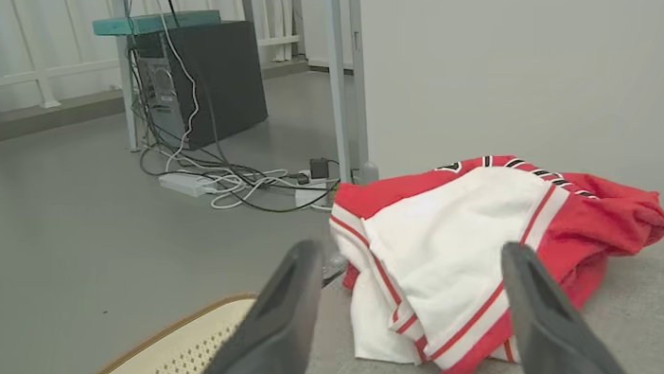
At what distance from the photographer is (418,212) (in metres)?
0.33

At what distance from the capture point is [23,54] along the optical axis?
8.315 feet

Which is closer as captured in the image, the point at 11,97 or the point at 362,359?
the point at 362,359

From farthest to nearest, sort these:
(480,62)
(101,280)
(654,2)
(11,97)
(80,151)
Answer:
(11,97) > (80,151) > (101,280) > (480,62) > (654,2)

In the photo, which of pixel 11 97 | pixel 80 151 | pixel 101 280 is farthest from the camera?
pixel 11 97

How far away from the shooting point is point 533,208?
30.1 centimetres

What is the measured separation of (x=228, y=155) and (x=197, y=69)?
346 millimetres

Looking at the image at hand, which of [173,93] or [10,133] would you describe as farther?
[10,133]

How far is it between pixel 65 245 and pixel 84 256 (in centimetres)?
10.6

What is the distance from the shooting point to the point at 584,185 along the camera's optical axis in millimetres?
347

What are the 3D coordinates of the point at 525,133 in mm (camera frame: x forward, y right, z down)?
(765, 332, -92)

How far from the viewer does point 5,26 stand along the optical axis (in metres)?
2.46

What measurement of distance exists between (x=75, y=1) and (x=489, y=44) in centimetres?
244.6

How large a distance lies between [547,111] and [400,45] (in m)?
0.30

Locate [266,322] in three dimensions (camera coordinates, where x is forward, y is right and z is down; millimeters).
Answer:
(82, -11, 24)

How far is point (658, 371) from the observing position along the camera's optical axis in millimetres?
237

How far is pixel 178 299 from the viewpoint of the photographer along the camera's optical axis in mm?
1051

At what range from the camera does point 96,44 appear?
270.3 cm

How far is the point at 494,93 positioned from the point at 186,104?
4.607 ft

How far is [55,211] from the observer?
63.25 inches

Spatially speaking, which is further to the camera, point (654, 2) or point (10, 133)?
point (10, 133)

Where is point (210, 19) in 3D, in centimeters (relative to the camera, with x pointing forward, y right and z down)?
(202.2, -46.6, -65.7)

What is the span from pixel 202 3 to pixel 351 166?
2208 millimetres
